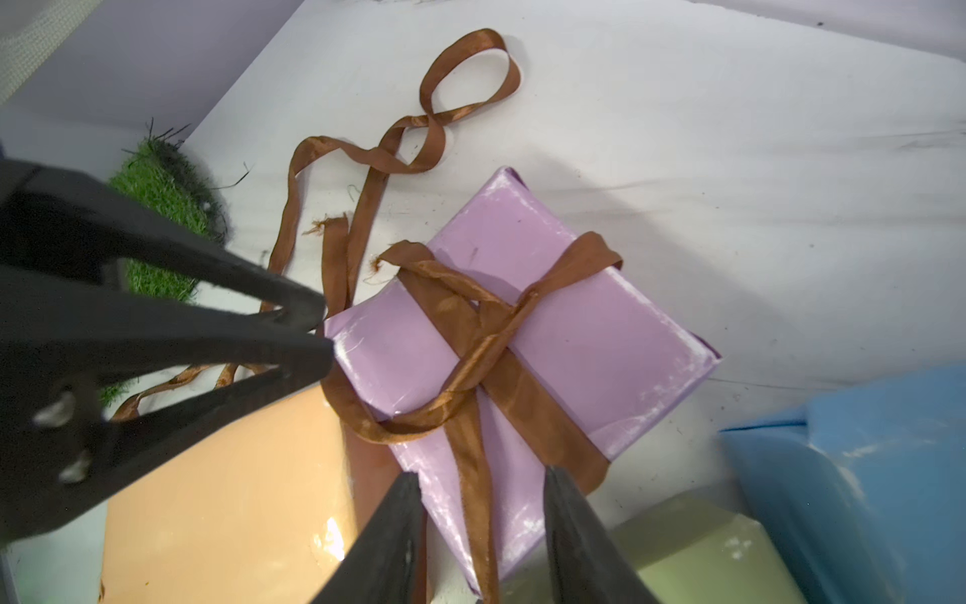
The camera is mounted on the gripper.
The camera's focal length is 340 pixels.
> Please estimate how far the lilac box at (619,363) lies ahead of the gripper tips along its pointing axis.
2.2 inches
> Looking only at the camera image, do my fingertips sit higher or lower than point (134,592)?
higher
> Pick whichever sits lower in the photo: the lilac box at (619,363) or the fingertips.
the fingertips
